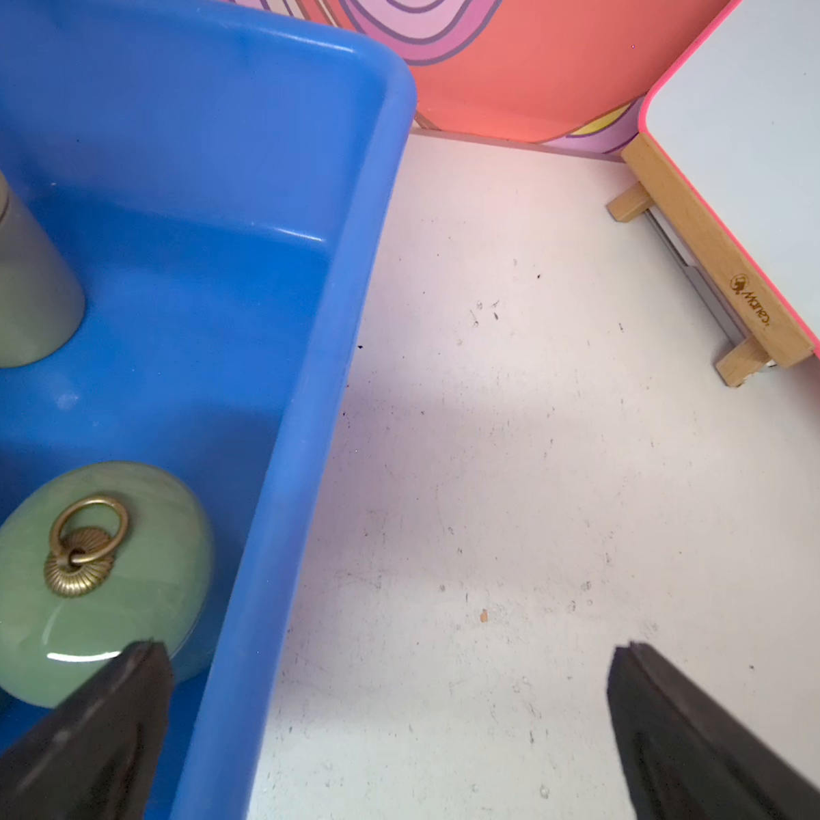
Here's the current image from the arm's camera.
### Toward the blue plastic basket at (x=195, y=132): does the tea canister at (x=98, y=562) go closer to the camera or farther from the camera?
farther

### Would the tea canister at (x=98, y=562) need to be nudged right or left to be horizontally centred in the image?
right

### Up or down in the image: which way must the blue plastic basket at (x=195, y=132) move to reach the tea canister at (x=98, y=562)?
down

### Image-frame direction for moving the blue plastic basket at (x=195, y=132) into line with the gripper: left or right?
right

